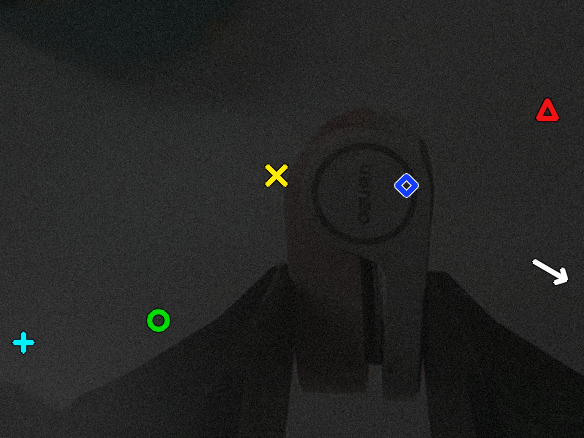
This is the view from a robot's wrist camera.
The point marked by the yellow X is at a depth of 30.8 cm.
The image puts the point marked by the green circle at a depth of 31.6 cm.
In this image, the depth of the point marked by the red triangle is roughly 28.3 cm.
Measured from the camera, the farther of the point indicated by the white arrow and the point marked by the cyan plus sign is the point marked by the cyan plus sign.
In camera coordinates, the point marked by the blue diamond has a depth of 11.7 cm.
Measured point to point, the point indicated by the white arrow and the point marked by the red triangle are 7.9 cm apart.
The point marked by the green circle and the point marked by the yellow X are 9.1 cm apart.
